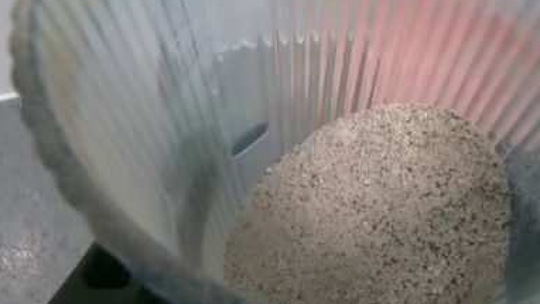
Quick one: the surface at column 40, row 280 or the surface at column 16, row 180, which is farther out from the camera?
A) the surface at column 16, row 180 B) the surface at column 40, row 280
A
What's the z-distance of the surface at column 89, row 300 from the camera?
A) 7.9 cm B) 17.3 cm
A
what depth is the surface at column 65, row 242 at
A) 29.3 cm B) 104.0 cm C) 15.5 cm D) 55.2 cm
A
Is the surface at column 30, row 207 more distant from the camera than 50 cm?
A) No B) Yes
A
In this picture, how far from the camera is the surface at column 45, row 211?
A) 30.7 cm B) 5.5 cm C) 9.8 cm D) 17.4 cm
A
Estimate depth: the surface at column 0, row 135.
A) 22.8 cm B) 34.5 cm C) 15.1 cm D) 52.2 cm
B
